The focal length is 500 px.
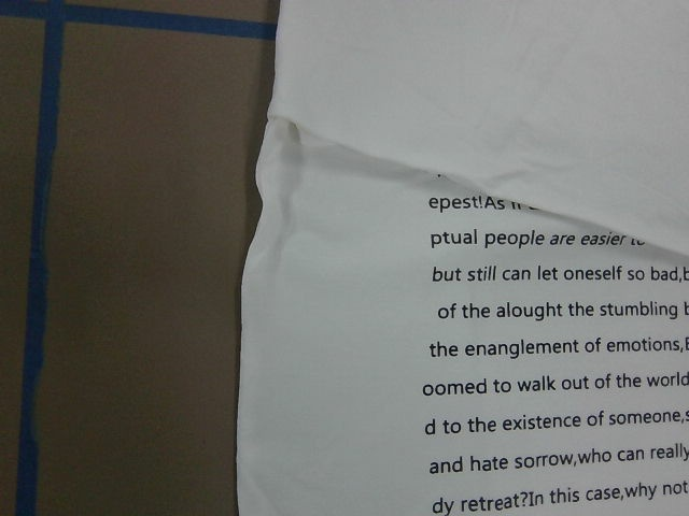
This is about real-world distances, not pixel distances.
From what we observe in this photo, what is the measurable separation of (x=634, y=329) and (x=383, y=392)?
0.549 ft

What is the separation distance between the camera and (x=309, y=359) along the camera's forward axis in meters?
0.281

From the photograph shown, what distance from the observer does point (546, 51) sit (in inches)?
12.67

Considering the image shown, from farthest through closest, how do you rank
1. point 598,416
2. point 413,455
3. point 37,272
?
point 598,416 > point 413,455 > point 37,272

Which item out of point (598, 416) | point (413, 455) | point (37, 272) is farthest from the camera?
point (598, 416)

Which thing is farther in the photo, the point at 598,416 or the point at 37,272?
the point at 598,416

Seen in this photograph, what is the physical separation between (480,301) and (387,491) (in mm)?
123

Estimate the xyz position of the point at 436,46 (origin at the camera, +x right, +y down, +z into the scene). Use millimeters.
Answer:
(57, -133, 309)

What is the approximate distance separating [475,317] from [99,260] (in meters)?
0.215

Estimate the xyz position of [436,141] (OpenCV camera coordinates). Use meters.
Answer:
(0.055, -0.072, 0.303)

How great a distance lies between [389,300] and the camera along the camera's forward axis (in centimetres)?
29.1

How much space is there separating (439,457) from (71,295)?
223mm

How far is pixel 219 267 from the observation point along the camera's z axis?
0.278m

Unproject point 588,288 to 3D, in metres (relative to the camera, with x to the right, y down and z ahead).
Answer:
(0.153, 0.017, 0.316)

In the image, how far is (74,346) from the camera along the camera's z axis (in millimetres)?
264

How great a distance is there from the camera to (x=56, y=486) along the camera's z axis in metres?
0.258

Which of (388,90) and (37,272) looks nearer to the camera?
(37,272)

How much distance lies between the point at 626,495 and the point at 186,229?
0.308m

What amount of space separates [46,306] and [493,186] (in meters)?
0.262

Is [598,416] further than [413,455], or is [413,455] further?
[598,416]

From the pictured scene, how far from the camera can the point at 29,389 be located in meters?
0.259

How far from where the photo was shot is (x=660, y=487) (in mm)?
311

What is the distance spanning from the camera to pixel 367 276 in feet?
0.951
